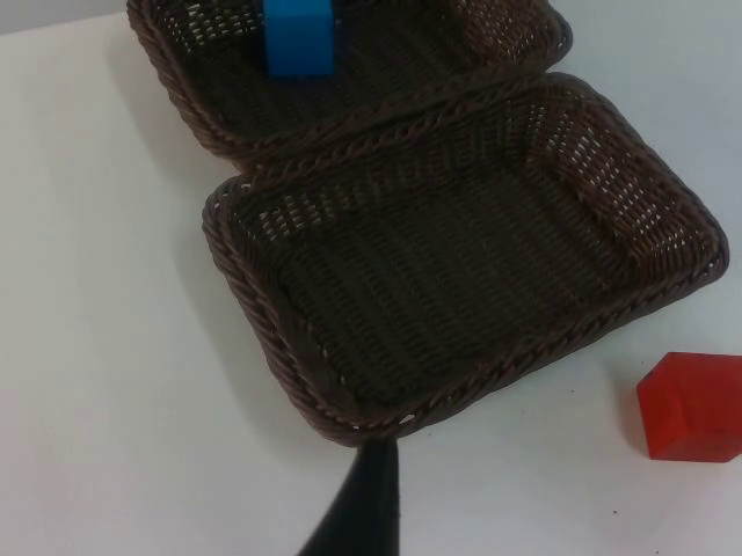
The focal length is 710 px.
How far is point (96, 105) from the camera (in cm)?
55.0
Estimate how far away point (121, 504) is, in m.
0.395
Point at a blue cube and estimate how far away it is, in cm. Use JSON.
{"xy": [299, 26], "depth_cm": 52.2}
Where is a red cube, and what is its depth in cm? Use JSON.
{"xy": [691, 393], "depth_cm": 40.7}
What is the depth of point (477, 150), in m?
0.513
